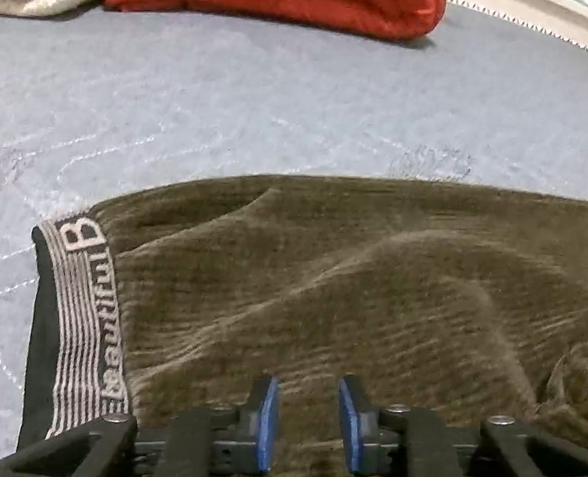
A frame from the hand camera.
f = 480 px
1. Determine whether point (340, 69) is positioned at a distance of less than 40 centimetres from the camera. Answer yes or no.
No.
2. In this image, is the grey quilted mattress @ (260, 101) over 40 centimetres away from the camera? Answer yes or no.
Yes.
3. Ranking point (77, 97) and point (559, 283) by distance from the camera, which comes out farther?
Point (77, 97).
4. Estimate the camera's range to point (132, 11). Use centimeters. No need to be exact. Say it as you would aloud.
Seventy-three centimetres.
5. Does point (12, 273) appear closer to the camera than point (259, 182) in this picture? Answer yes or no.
Yes.
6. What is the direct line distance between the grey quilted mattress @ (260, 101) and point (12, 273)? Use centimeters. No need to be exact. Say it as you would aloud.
Thirty-three centimetres.
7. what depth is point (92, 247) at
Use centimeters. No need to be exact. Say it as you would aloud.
Twenty-six centimetres.
